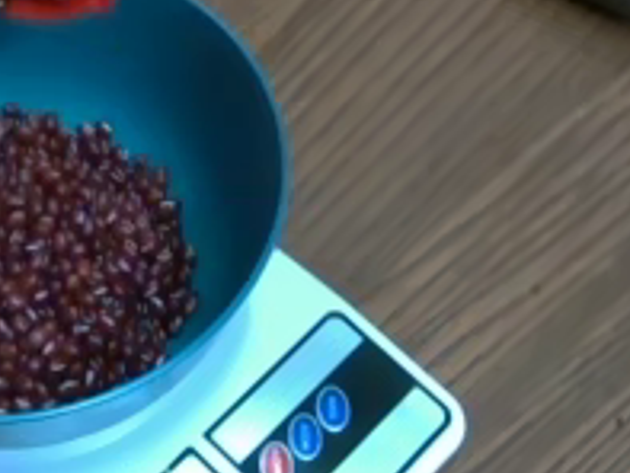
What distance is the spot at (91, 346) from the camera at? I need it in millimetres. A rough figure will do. Around 318 mm.
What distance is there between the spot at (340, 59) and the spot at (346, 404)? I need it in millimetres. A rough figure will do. Around 170 mm.
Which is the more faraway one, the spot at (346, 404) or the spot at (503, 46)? The spot at (503, 46).
